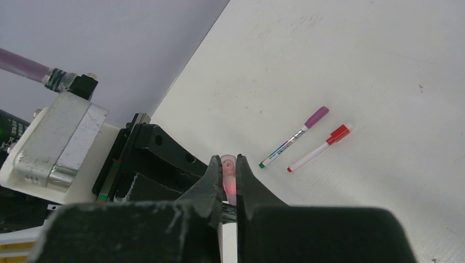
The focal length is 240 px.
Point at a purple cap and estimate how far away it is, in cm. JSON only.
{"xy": [323, 109], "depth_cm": 36.1}
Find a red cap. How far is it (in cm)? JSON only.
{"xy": [341, 131], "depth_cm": 33.4}
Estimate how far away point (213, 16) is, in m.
0.697
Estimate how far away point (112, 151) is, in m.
0.162
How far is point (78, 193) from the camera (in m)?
0.142
